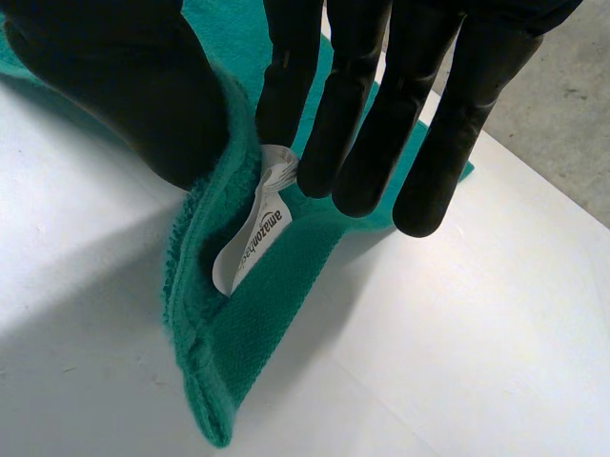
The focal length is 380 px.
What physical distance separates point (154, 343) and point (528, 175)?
1.823ft

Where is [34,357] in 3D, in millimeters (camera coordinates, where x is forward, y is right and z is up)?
(116, -83, -41)

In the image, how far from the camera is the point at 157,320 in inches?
5.48

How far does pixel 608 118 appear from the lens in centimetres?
50.6

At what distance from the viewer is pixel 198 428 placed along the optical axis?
0.125 meters

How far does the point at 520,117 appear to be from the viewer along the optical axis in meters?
0.552

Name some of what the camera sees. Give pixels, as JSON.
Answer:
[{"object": "towel", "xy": [287, 271]}]

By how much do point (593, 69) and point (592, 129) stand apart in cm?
8.0

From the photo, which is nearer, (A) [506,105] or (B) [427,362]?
(B) [427,362]

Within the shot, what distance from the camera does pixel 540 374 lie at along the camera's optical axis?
223 mm

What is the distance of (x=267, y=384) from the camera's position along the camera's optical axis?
0.471ft

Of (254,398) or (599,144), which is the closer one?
(254,398)

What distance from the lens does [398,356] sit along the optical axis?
0.591 ft

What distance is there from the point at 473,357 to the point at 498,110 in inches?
18.85

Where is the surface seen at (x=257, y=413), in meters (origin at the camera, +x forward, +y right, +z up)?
(0.135, -0.016, -0.068)

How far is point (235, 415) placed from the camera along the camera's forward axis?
132 mm

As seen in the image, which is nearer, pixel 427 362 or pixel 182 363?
pixel 182 363
